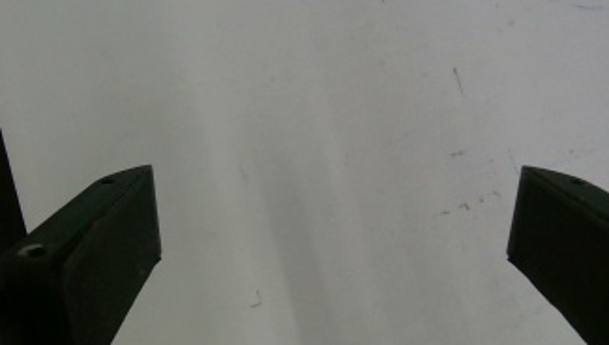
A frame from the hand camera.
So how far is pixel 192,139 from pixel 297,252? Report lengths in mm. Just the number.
79
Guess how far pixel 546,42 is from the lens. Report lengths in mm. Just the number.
223
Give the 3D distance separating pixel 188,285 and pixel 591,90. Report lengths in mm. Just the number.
237
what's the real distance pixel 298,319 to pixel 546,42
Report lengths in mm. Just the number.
199
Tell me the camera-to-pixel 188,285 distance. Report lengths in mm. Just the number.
204
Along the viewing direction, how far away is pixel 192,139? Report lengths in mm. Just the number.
209
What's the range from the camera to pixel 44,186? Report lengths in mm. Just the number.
204
